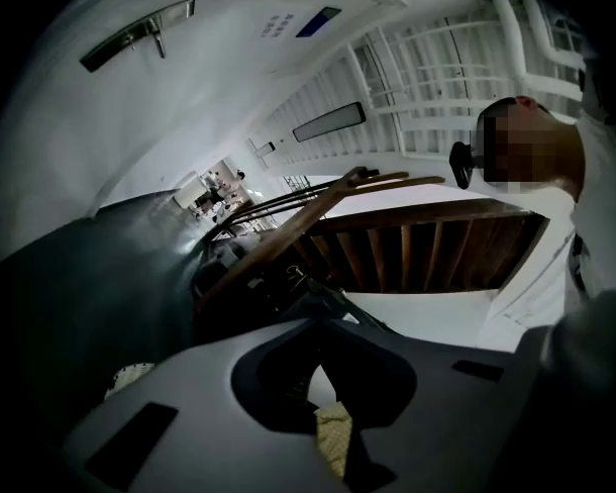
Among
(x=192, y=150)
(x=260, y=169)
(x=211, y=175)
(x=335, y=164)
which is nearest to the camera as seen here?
(x=192, y=150)

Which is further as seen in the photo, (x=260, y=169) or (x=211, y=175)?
(x=260, y=169)

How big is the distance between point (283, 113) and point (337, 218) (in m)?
2.422

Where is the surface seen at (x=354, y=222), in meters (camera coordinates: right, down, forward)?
(0.405, -0.206, 1.273)

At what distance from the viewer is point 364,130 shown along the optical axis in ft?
5.025

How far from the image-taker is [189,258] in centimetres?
188.6

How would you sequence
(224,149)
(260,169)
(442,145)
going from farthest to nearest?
(260,169) → (224,149) → (442,145)

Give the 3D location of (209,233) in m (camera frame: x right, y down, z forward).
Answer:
(-1.988, -0.249, 2.793)

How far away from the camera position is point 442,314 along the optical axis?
140.0 cm

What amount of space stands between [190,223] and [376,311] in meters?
3.824

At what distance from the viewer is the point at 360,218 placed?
1.281 m

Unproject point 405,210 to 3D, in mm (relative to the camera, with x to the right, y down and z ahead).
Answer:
(790, -291, 1090)

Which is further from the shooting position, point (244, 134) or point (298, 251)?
point (244, 134)

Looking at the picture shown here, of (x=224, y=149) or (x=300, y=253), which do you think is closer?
(x=300, y=253)

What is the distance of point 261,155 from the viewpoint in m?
3.408

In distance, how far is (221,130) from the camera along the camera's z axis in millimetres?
1683

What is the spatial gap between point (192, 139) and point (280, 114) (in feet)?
6.021

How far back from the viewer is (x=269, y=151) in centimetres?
296.6

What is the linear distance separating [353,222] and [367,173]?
2.763 ft

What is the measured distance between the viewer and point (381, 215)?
3.876 feet

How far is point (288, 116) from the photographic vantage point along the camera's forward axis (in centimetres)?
222.5

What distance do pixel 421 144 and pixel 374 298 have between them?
196.1 cm

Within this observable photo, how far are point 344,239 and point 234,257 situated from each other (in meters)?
1.151
